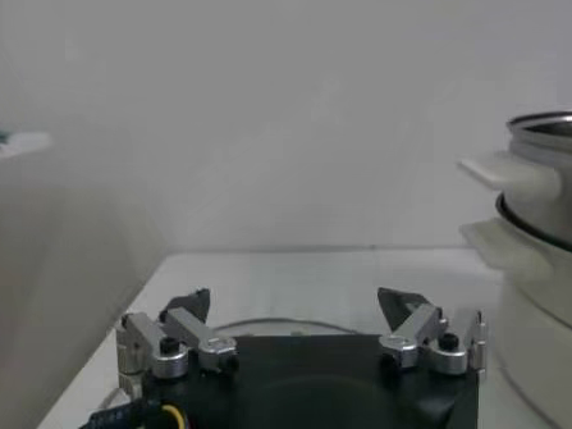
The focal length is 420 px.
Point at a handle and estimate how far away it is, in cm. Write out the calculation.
Location: (509, 174)
Endpoints: (465, 159), (559, 193)
Span in pixels = sqrt((559 - 465)^2 + (193 - 159)^2) = 100 px
True span: about 7.6 cm
Distance from the camera = focal length * true span / span in pixels = 420 * 7.6 / 100 = 31.9 cm
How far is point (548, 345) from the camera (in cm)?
30.0
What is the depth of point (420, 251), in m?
0.649
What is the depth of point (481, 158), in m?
0.340
